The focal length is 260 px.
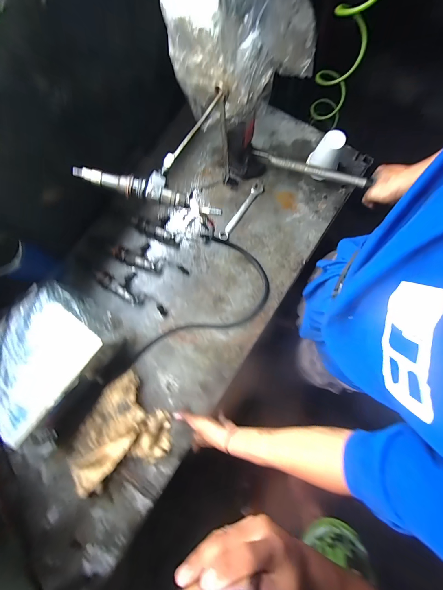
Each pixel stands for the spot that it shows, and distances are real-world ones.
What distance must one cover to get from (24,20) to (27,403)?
0.621 m

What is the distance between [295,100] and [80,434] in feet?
3.647

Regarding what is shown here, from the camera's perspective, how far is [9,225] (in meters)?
0.511

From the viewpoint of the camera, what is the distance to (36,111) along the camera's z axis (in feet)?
1.495

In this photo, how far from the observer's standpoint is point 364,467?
29.6 centimetres

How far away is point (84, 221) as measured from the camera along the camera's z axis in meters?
0.611

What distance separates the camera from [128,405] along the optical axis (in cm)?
55.1

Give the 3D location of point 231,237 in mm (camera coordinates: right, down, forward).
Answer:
(24, -144, 642)

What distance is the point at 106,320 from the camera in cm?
59.8

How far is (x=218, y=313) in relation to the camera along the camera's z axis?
0.619m

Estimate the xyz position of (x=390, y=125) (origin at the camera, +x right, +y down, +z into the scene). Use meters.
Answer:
(0.736, -0.740, 1.123)

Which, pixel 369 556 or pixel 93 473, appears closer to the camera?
pixel 93 473

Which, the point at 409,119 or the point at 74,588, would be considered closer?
the point at 74,588

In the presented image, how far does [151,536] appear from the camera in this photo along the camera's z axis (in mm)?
1092

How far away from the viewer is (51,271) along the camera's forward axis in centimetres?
58.5

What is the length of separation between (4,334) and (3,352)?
35 mm

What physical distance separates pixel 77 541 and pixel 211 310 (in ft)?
1.805

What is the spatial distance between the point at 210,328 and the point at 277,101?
77.9cm

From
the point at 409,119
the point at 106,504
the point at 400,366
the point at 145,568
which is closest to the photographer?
the point at 400,366

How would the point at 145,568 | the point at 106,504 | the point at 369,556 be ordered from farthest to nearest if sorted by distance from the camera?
the point at 145,568 > the point at 369,556 > the point at 106,504

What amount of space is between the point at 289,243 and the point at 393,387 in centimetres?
43.6

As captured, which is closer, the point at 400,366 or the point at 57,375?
the point at 400,366

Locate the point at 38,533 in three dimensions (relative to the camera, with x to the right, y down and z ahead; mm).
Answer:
(-363, 474, 512)
